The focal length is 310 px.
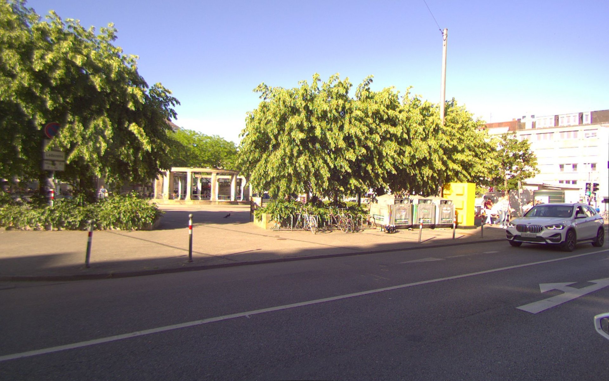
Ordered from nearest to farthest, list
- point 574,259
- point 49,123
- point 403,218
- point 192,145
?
point 574,259 → point 49,123 → point 403,218 → point 192,145

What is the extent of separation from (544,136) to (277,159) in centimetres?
7278

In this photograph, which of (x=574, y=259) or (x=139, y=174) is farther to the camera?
(x=139, y=174)

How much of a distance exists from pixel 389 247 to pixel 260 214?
6.14m

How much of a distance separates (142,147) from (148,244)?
457cm

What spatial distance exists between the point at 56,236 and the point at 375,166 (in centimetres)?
1288

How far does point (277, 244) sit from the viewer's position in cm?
935

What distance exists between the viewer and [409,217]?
1508 centimetres

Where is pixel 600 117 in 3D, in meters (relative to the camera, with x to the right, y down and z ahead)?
(57.70, -14.23, 61.36)

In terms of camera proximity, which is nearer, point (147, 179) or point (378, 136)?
point (147, 179)

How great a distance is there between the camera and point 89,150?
10.8 meters

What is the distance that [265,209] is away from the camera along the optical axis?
13.8m

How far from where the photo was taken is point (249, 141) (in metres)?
14.4

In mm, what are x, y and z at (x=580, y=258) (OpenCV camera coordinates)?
(7359, 1702, 8389)

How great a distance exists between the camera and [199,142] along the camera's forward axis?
59.4 m

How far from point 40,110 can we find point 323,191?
10.6m

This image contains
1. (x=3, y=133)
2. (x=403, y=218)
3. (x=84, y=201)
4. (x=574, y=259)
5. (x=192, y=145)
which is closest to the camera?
(x=574, y=259)

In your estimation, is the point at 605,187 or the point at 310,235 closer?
the point at 310,235

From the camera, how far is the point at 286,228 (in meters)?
13.1

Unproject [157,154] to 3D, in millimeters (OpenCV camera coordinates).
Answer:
(-5925, -1461, 12399)

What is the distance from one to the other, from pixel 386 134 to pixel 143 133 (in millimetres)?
11086

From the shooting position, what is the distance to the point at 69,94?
1048cm

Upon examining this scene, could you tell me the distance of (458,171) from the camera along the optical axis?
1831 cm
